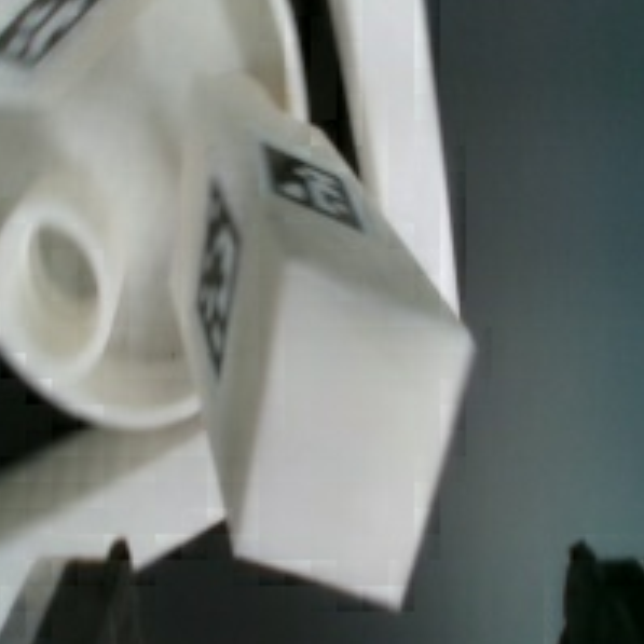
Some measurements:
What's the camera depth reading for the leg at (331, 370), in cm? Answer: 8.7
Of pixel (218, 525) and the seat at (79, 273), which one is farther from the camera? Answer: pixel (218, 525)
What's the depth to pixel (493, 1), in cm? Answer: 18.0
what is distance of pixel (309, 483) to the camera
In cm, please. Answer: 9.2
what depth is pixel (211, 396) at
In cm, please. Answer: 10.9
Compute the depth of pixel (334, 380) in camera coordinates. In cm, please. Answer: 8.8
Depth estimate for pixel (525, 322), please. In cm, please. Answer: 21.3
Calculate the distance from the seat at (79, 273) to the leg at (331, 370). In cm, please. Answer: 11.4
